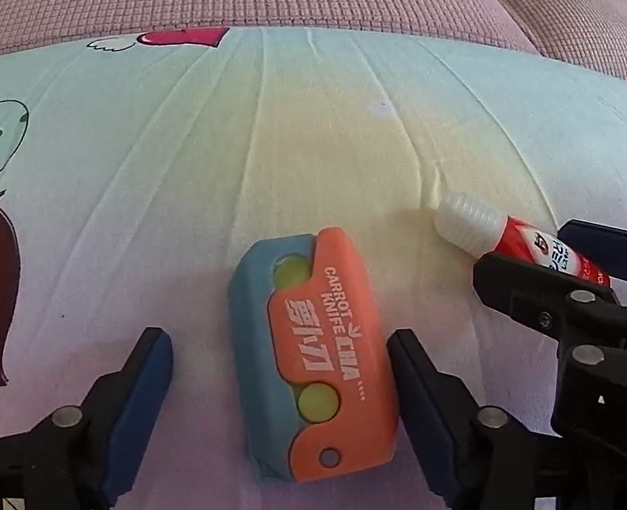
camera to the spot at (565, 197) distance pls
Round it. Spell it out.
sixteen centimetres
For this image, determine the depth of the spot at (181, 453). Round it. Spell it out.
ten centimetres
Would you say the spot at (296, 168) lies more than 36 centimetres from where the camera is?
no
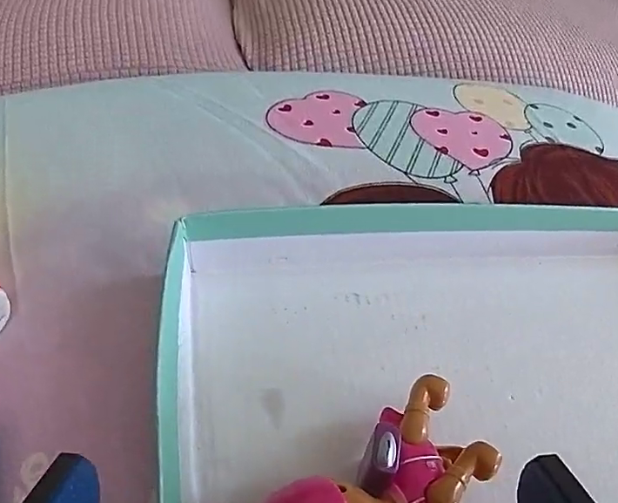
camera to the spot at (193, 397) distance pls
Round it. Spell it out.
eighteen centimetres
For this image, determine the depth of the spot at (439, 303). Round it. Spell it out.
twenty-one centimetres
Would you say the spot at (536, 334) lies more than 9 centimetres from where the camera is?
yes
